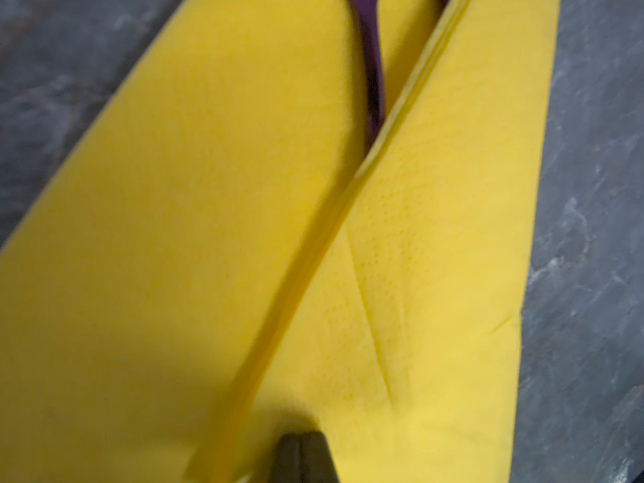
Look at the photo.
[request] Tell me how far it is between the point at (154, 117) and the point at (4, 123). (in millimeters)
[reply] Approximately 22 mm
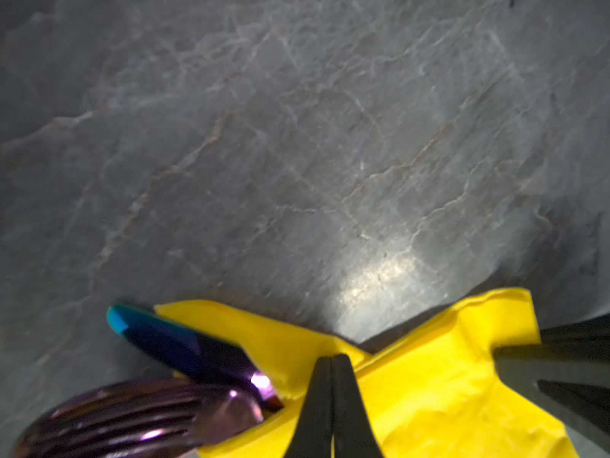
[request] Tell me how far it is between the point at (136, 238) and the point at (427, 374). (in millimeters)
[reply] Approximately 118 mm
